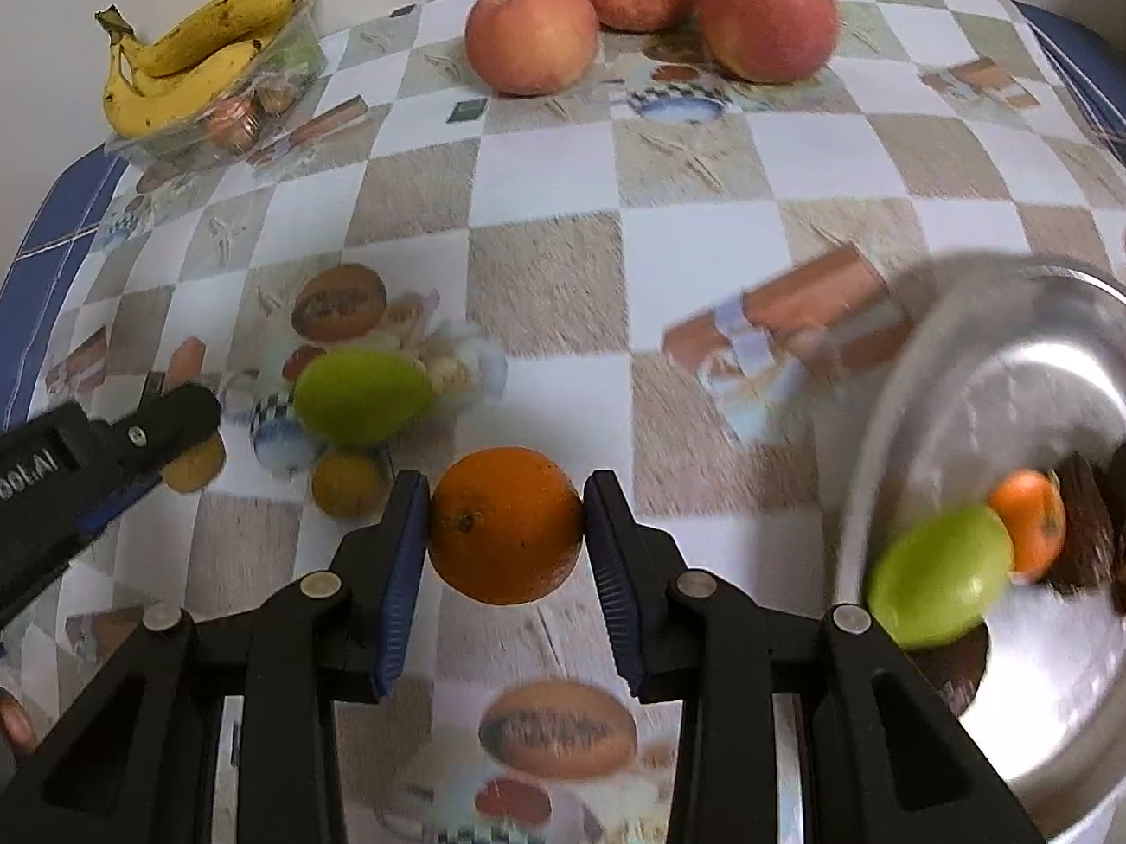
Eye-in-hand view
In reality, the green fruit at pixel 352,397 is 35 millimeters wide.
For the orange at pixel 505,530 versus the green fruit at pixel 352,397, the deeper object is the green fruit.
